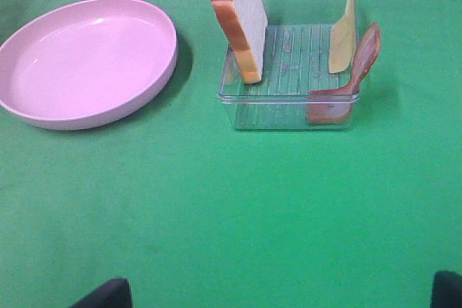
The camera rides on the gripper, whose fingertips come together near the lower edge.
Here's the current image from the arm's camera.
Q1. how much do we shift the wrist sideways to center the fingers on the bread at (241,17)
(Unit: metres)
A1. 0.027 m left.

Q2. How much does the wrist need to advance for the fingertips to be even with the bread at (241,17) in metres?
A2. 0.349 m.

